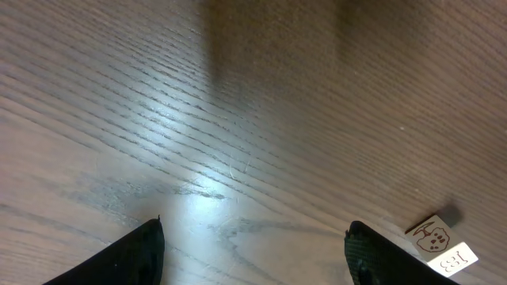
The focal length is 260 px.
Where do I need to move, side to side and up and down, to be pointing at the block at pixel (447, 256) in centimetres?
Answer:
14.4 cm right and 8.7 cm down.
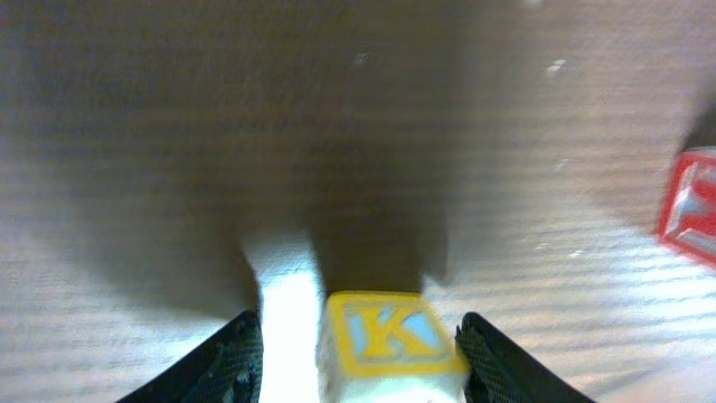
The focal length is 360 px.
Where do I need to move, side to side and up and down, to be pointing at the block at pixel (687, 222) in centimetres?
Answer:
9.8 cm right and 2.0 cm up.
